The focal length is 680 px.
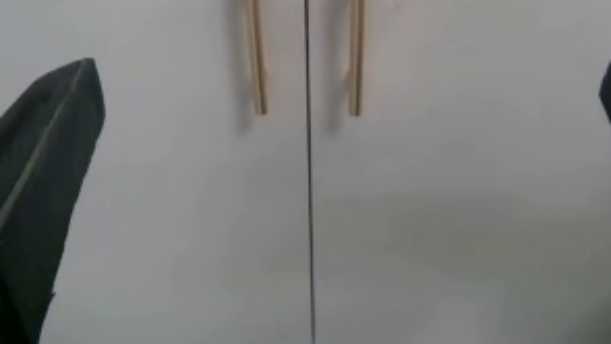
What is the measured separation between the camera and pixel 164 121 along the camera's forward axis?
66.1 centimetres

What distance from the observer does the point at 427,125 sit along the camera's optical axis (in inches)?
26.01

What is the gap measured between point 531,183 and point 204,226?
36.0cm

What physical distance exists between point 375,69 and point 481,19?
0.10m

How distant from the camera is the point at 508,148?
680 millimetres

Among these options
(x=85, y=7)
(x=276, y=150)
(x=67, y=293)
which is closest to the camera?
(x=85, y=7)

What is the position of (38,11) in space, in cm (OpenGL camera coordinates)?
(-23.0, 13.8, -57.2)

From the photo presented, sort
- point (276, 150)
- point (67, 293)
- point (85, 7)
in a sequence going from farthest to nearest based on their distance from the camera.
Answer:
point (67, 293)
point (276, 150)
point (85, 7)

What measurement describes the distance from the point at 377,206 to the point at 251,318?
0.27 metres

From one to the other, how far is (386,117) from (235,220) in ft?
0.73

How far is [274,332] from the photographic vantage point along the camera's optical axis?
944mm

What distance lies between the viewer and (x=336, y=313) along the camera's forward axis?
0.91 meters

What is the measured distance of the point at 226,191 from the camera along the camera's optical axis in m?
0.73

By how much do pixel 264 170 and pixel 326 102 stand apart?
4.50 inches

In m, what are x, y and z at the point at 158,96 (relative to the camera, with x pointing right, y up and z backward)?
(-0.140, 0.073, -0.638)

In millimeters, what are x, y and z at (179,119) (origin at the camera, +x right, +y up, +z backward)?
(-123, 53, -658)

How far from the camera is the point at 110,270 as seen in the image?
83.8cm

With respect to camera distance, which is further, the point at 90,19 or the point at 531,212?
the point at 531,212

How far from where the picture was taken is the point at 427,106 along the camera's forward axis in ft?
2.11

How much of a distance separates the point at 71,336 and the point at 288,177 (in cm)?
44.4

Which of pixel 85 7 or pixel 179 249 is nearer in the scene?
pixel 85 7

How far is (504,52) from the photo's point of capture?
596 millimetres
